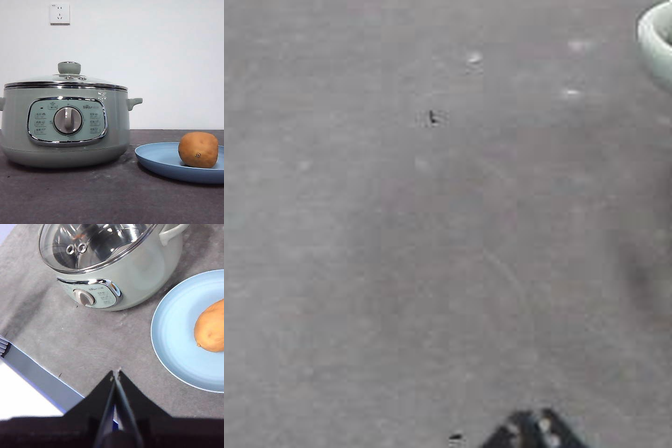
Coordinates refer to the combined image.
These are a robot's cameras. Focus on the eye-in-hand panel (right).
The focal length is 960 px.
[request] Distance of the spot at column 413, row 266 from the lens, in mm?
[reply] 390 mm
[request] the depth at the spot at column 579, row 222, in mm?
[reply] 405 mm
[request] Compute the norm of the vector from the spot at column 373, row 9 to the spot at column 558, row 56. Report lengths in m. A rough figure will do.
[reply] 0.17 m
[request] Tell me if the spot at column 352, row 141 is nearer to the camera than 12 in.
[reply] no
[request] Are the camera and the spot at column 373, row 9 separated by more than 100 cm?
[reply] no
